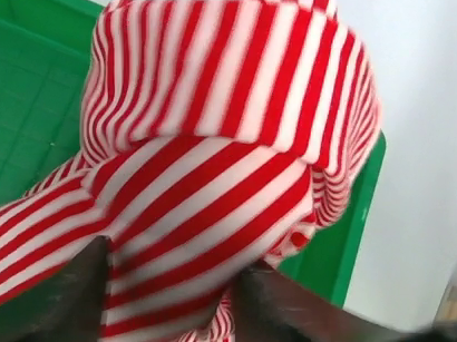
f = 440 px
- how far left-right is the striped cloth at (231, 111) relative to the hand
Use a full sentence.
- Measured sideways from the fingers, the position of the striped cloth is 2 cm right.
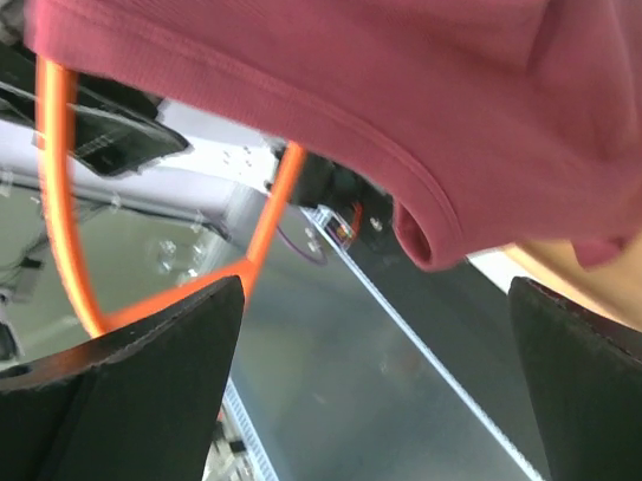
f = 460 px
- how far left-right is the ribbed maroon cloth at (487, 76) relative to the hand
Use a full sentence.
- Measured sideways from the fingers, the position of the ribbed maroon cloth is 6 cm right.
